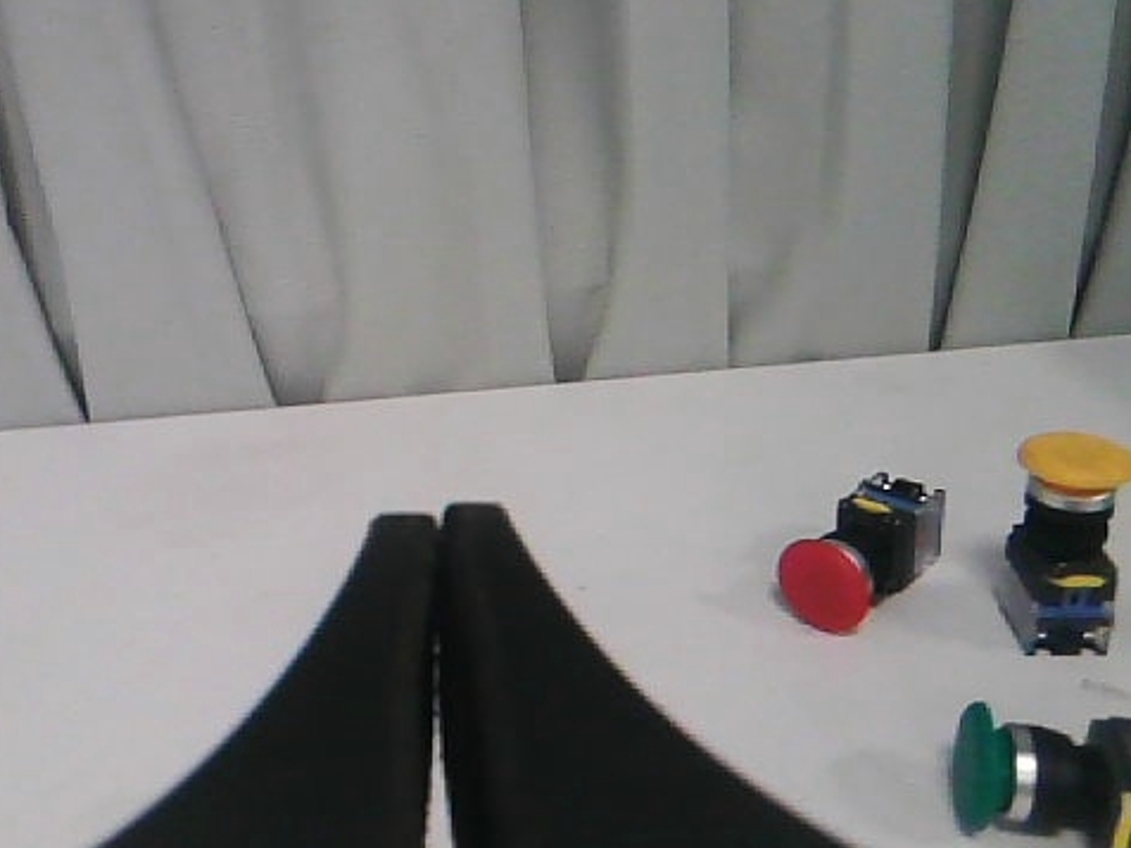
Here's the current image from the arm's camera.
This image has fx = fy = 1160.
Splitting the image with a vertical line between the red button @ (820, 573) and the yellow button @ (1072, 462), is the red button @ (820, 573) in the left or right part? Left.
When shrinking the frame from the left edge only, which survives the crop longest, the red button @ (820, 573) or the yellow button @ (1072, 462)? The yellow button.
